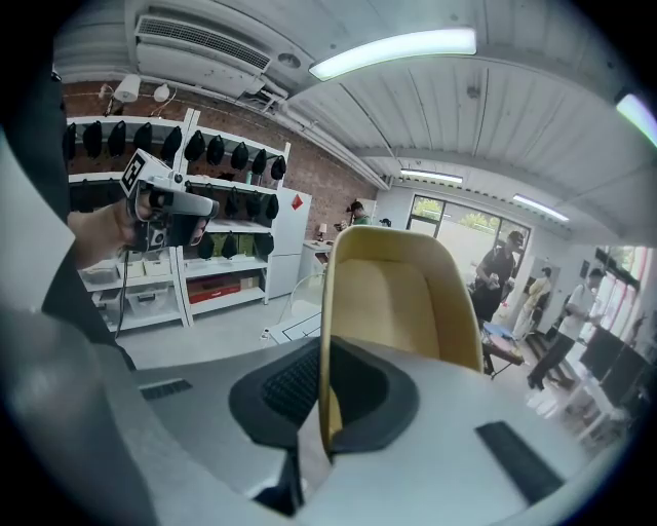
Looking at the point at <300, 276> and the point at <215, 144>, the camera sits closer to the point at <215, 144>.
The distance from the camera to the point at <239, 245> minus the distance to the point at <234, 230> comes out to 0.32 meters.
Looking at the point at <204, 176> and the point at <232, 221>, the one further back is the point at <232, 221>.
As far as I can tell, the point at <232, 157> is 1.08 meters from the camera.
